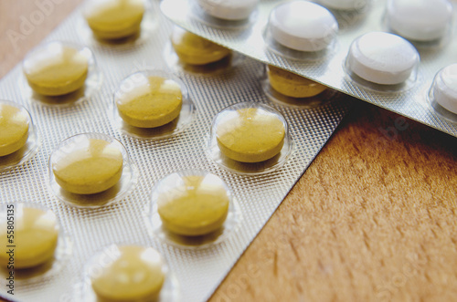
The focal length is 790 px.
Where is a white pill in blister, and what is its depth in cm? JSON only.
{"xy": [382, 58], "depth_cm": 9.7}
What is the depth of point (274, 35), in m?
0.101
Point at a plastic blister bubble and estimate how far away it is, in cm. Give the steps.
Position in the image: (179, 199)
Opposite edges: (146, 205), (240, 215)
Size in pixels = sqrt((240 - 146)^2 + (215 - 205)^2) = 95 px
True size: about 1.0 cm
Distance = focal length * true size / size in pixels = 790 * 1.0 / 95 = 8.3 cm
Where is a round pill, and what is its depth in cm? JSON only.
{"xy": [193, 203], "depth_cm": 8.6}
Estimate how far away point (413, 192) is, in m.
0.093
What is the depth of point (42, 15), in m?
0.116
